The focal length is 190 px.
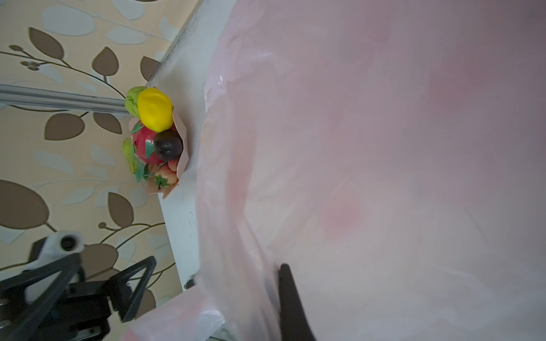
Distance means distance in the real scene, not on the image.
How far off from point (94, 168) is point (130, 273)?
0.46m

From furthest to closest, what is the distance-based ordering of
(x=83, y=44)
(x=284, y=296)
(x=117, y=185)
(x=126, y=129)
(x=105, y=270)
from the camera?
(x=126, y=129), (x=117, y=185), (x=105, y=270), (x=83, y=44), (x=284, y=296)

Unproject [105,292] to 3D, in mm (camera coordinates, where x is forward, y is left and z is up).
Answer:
(277, 253, -172)

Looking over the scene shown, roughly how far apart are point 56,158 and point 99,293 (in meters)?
0.47

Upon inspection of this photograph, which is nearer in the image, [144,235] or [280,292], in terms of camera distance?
[280,292]

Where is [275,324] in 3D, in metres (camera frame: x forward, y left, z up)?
(0.063, 0.001, -0.049)

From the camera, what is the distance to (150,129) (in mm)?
405

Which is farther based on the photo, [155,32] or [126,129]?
[126,129]

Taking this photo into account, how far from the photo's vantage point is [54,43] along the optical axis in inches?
16.31

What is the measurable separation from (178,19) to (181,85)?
0.14m

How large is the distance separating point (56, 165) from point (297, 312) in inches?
29.85

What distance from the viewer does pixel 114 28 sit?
0.43m

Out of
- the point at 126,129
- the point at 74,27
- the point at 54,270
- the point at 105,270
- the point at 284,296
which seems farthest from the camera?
the point at 126,129

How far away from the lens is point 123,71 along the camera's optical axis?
539 mm

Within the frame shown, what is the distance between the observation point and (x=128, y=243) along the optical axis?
58.4cm

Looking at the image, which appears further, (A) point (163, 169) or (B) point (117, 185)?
(B) point (117, 185)

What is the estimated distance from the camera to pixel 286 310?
2.50 inches

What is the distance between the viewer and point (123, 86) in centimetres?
59.3

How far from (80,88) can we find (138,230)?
1.389 feet

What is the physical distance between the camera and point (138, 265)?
28.4 centimetres

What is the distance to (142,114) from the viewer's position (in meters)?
0.36

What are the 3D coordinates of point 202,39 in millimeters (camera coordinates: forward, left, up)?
(410, 166, 257)

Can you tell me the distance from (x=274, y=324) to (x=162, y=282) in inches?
29.29
